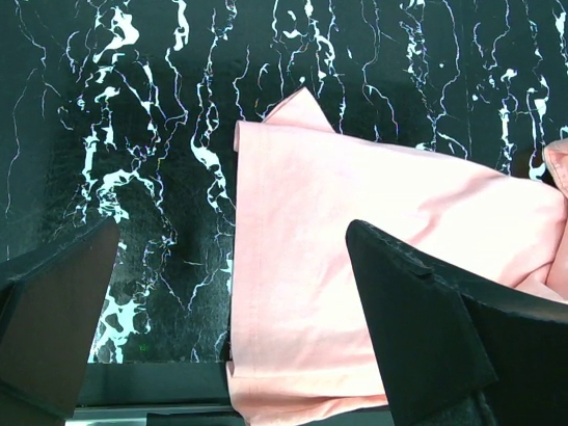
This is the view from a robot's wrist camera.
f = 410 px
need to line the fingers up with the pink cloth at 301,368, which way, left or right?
Right.
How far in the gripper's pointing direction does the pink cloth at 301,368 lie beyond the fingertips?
1.8 cm.
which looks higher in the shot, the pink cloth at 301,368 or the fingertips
The fingertips.
